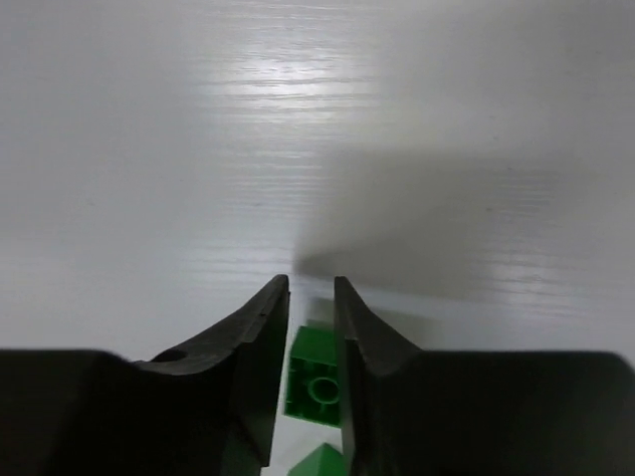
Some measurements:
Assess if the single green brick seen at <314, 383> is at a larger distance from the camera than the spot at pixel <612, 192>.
yes
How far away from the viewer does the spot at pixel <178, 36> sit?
It's about 5.3 inches away.
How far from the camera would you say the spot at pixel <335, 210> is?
About 5.8 inches from the camera.
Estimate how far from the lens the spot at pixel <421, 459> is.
Around 1.1 inches.
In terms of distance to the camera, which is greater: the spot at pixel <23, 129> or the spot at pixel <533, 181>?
Looks like the spot at pixel <23, 129>.
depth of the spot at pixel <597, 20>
I'd say 4.4 inches.
